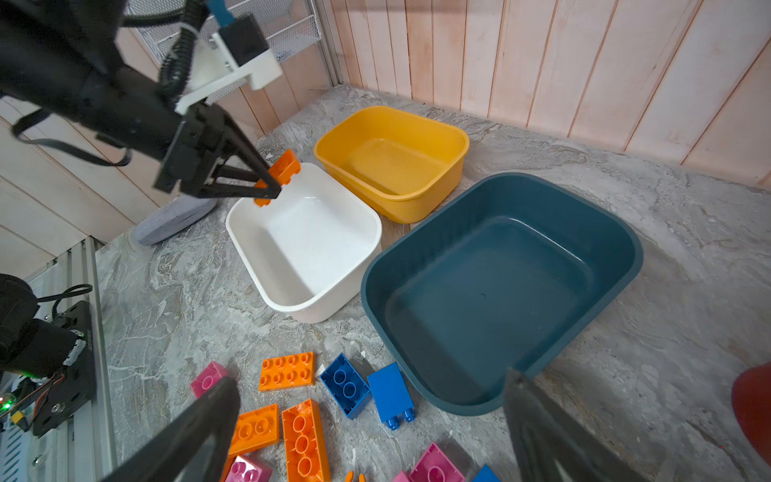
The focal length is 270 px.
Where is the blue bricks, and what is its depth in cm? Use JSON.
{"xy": [346, 386], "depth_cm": 27.1}
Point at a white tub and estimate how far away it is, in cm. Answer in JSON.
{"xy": [308, 246], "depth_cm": 42.0}
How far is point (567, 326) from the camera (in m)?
0.26
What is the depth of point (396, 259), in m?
0.31
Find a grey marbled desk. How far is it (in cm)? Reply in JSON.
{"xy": [580, 167], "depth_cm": 38.5}
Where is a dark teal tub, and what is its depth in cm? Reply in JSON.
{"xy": [500, 292], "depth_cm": 30.3}
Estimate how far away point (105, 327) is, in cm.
42.8
